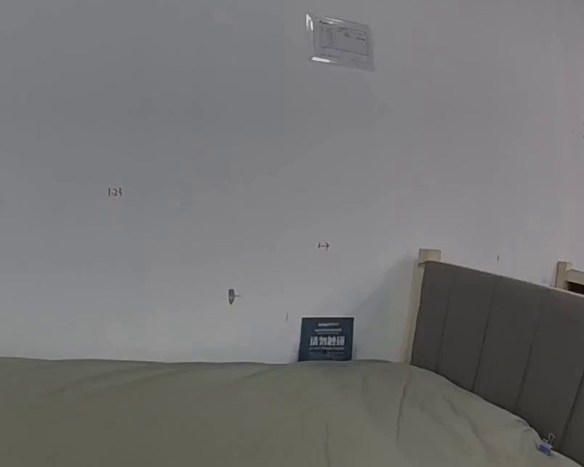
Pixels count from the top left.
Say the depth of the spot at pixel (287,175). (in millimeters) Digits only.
1195
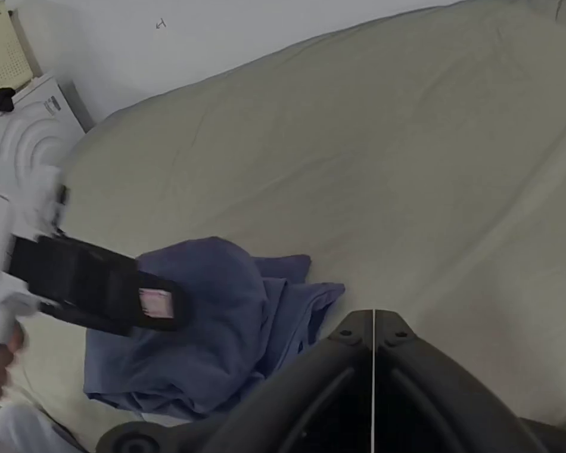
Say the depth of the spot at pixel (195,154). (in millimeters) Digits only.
620
